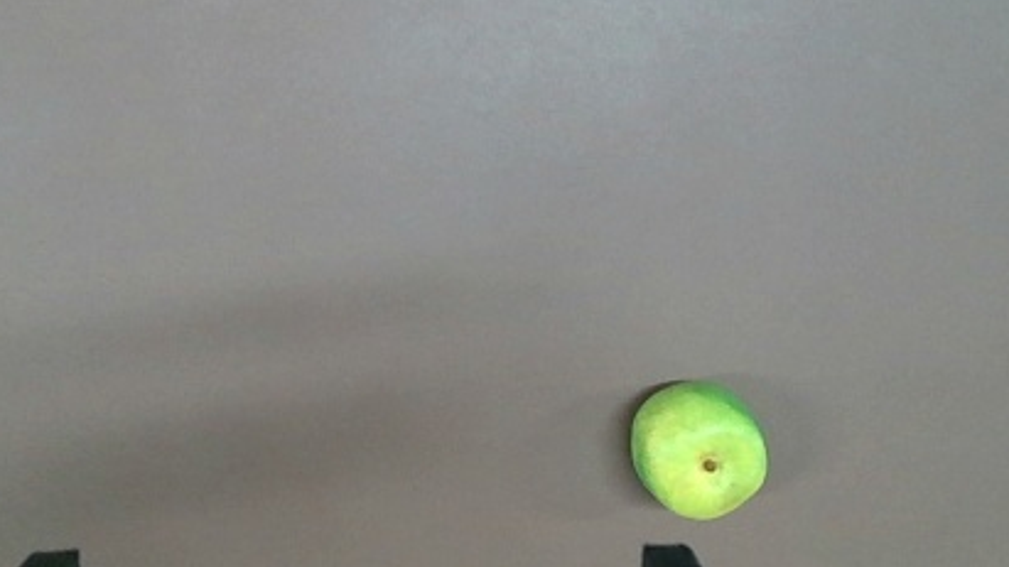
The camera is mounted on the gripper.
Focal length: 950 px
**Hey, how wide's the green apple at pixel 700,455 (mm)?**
My estimate is 77 millimetres.

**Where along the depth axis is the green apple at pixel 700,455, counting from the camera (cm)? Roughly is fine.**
57 centimetres, roughly.

